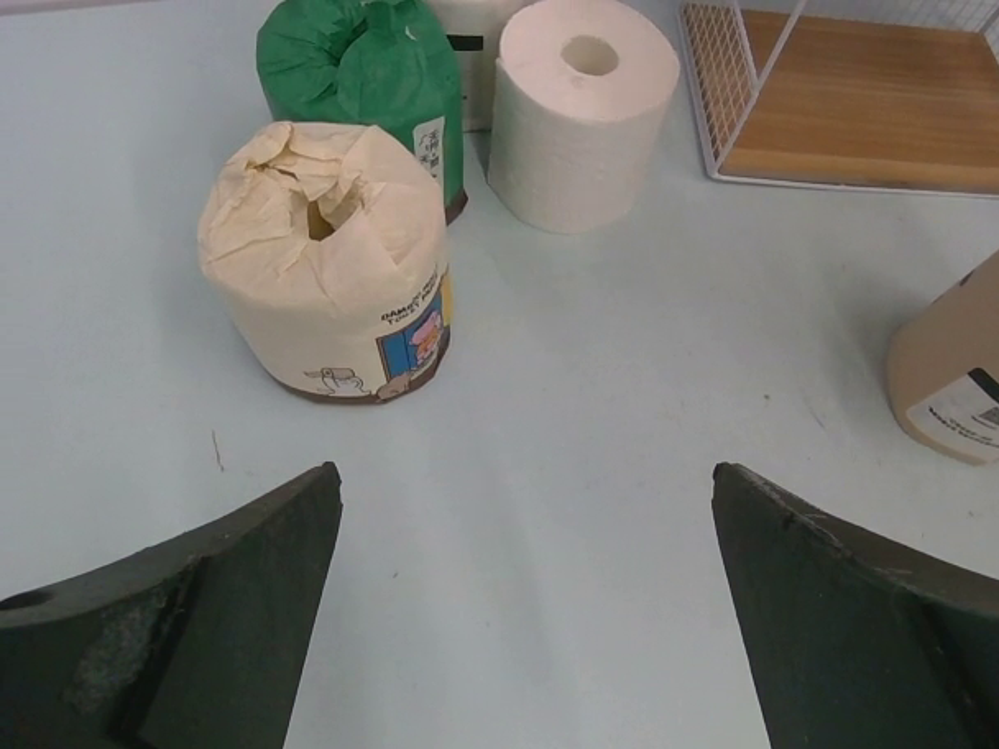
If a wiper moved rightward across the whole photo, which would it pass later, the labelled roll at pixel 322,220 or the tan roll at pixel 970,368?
the tan roll
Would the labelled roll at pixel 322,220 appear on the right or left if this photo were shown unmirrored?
left
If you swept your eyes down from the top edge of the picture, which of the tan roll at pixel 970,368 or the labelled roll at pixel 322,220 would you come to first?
the labelled roll
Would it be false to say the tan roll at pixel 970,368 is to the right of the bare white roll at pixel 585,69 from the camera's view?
no
